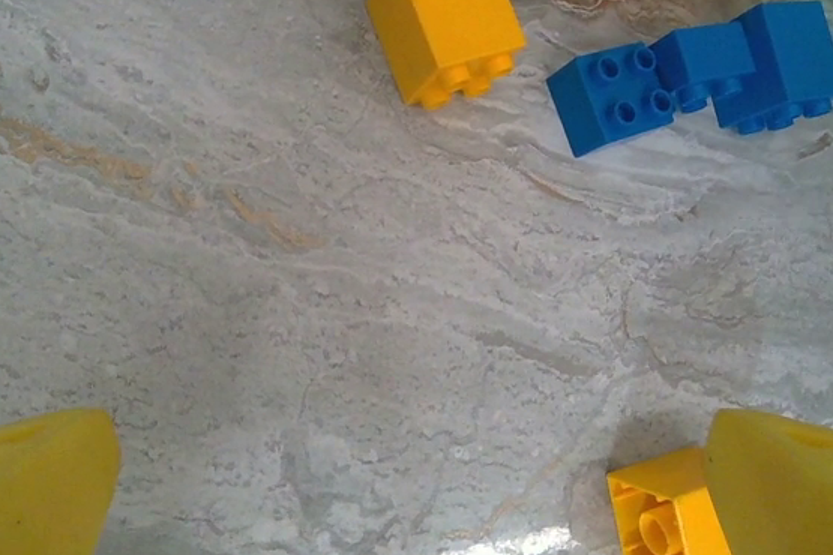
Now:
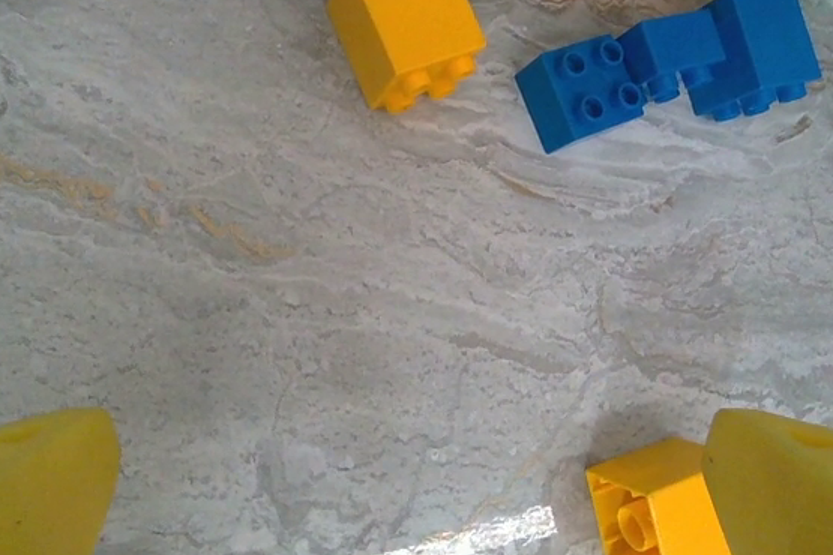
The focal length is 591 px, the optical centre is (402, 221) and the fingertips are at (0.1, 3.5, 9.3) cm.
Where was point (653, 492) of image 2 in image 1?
[679, 496]
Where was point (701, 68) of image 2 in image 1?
[731, 78]
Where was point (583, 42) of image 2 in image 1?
[615, 49]
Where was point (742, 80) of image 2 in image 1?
[769, 93]
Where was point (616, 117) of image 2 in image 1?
[647, 123]
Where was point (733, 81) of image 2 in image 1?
[761, 94]
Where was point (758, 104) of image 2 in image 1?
[784, 118]
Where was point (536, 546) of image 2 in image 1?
[556, 550]
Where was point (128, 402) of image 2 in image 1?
[156, 384]
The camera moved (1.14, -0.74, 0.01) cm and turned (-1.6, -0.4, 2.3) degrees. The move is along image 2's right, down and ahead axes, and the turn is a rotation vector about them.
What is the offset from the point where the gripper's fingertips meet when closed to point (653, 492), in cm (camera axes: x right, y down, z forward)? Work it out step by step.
Same point in image 1: (679, 496)
Lens distortion: small
Corrected for the turn = (679, 496) rotated by (1.6, 0.4, -2.3) degrees = (691, 466)
Shift in x = 691 - 653 = 38 px
Pixels from centre = 691 - 402 = 289 px
Depth = (focal length * move right - pixels from centre * move ahead) / shift = (591 * 1.14 - 289 * 0.01) / 38 = (673.74 - 2.89) / 38 = 670.85 / 38 = 17.7 cm
Right of the camera = (x - centre x) * depth / focal length = (653 - 402) * 17.7 / 591 = 7.5 cm
Down from the camera = (y - centre y) * depth / focal length = (492 - 221) * 17.7 / 591 = 8.1 cm
Offset = (right, down, depth) - fingertips = (7.5, 8.1, 17.7) - (0.1, 3.5, 9.3) = (7.4, 4.6, 8.4) cm
Between the fingers? no
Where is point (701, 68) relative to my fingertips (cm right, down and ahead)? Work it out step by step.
Same point in image 1: (731, 78)
Lens distortion: small
Corrected for the turn = (731, 78) rotated by (1.6, 0.4, -2.3) degrees = (733, 46)
Shift in x = 733 - 701 = 32 px
Pixels from centre = 733 - 402 = 331 px
Depth = (focal length * move right - pixels from centre * move ahead) / shift = (591 * 1.14 - 331 * 0.01) / 32 = (673.74 - 3.31) / 32 = 670.43 / 32 = 21.0 cm
Right of the camera: about 10.8 cm
Down from the camera: about -5.5 cm
Offset = (right, down, depth) - fingertips = (10.8, -5.5, 21.0) - (0.1, 3.5, 9.3) = (10.7, -9.0, 11.7) cm
Between the fingers? no
